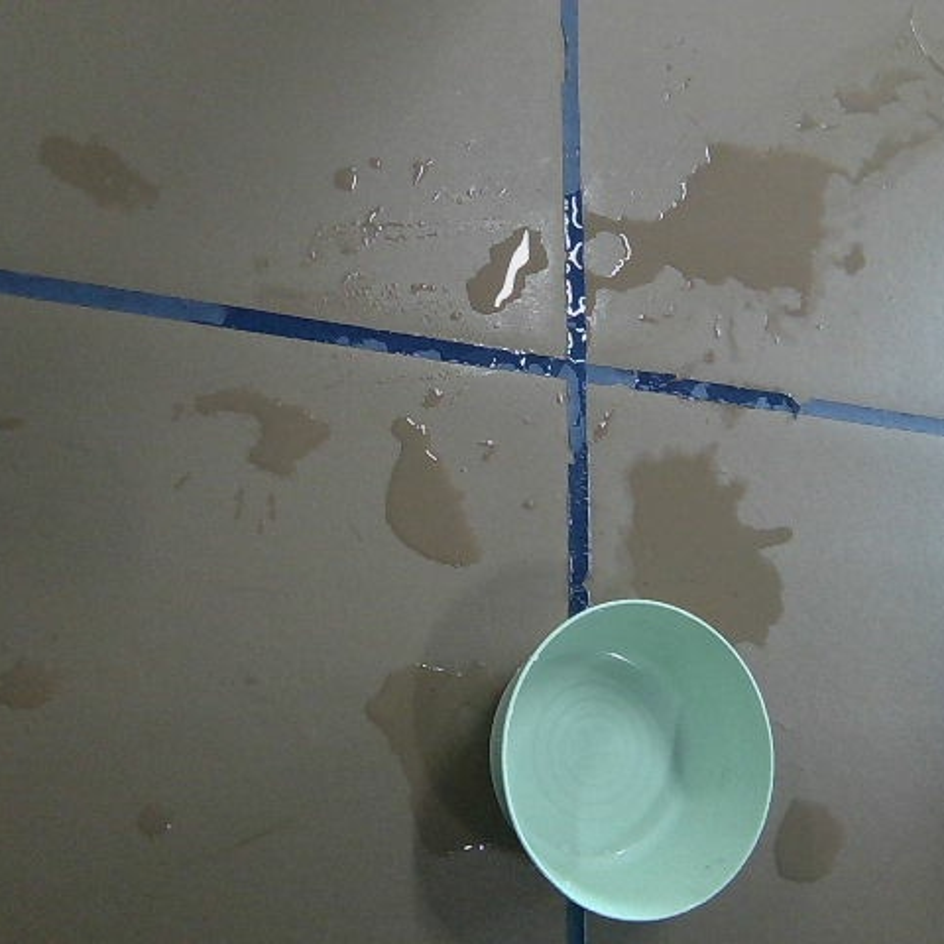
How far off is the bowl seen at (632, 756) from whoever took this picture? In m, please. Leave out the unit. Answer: 0.397
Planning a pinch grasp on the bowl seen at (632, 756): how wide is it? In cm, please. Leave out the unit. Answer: 11.6
